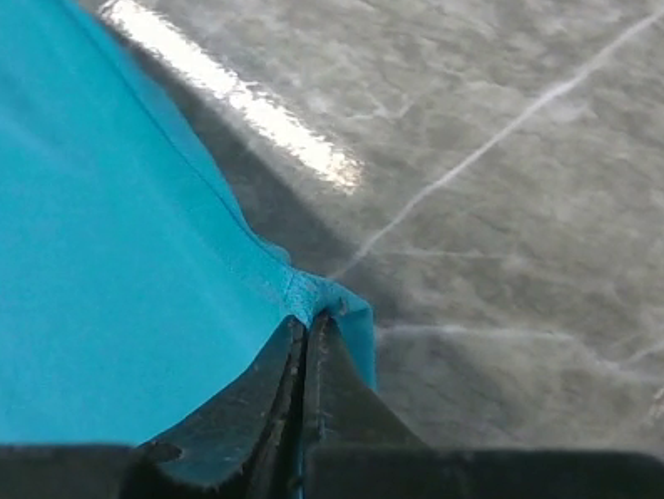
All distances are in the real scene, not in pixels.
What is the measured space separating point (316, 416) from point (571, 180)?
0.624 ft

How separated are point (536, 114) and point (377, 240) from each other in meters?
0.078

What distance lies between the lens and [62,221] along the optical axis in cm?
28.2

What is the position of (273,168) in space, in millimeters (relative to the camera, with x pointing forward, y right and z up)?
(270, -24, 33)

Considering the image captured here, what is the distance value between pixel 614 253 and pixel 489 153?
0.197 ft

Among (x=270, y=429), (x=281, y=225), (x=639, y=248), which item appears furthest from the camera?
(x=281, y=225)

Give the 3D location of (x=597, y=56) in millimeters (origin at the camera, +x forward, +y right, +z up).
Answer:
(248, 101, 73)

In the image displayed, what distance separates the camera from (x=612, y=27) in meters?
0.247

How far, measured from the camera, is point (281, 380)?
0.105 m

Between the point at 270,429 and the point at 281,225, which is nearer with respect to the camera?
the point at 270,429

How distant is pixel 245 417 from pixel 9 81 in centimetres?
25.3

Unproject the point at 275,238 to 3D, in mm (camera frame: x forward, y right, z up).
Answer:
(268, -23, 4)

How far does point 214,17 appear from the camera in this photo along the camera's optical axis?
0.276 metres

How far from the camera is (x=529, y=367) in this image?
0.249m

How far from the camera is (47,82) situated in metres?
0.281

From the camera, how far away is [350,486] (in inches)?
1.29

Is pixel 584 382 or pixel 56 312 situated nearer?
pixel 584 382

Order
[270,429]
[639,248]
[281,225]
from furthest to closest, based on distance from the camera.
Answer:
[281,225] > [639,248] > [270,429]

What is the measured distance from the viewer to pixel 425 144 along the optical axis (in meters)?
0.259

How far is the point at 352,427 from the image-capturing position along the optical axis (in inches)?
3.35

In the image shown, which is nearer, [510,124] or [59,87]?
[510,124]

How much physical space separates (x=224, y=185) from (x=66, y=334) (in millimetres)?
96

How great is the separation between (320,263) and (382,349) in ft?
0.137
